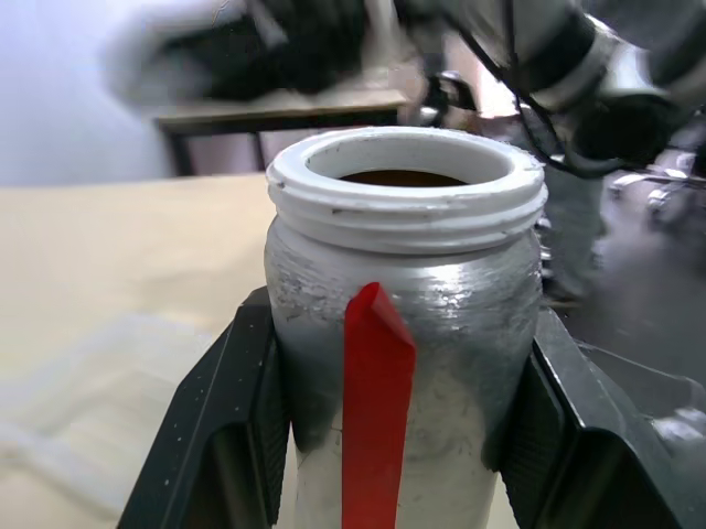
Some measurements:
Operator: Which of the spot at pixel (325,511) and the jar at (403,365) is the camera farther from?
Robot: My answer is the spot at pixel (325,511).
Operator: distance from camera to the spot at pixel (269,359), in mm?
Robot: 68 mm from the camera.
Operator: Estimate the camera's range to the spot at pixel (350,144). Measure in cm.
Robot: 7.7 cm, roughly.
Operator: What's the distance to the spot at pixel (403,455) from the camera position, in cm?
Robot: Around 6.6 cm.
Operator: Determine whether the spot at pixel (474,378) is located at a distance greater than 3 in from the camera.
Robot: Nope.
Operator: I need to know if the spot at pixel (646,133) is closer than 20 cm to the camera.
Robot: Nope.
